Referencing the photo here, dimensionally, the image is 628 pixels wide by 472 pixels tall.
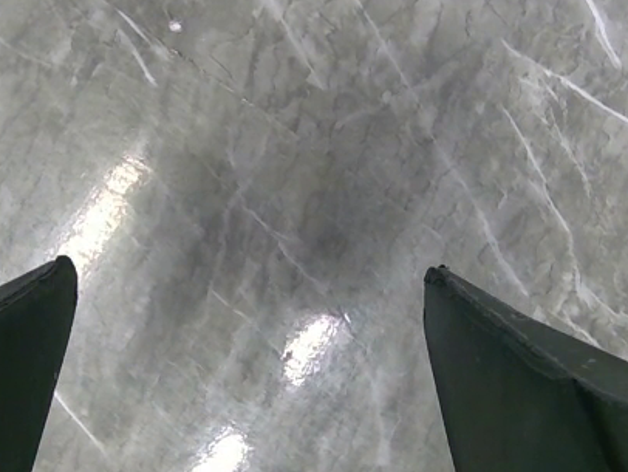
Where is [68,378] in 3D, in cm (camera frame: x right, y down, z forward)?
(-9.4, 5.5, 22.8)

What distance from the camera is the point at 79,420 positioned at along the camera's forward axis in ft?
0.756

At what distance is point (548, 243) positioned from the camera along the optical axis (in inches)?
9.81

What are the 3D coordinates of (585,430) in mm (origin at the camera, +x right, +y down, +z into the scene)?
(32, 23, 76)

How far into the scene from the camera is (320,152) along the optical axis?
0.232 meters

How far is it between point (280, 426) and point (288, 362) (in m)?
0.026

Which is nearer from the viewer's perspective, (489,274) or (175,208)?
(175,208)

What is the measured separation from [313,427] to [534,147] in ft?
0.463

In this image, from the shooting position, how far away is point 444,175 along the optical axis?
9.45 inches

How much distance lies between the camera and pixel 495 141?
0.241 m

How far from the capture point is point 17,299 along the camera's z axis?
0.372ft

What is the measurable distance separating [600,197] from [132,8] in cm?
19.8

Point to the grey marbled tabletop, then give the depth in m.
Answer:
(320,65), 0.228 m

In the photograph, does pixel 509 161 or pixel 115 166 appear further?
pixel 509 161

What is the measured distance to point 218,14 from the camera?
0.221m

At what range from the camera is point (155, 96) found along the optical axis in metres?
0.221

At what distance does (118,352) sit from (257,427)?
2.44 inches

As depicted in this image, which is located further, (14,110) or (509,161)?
(509,161)
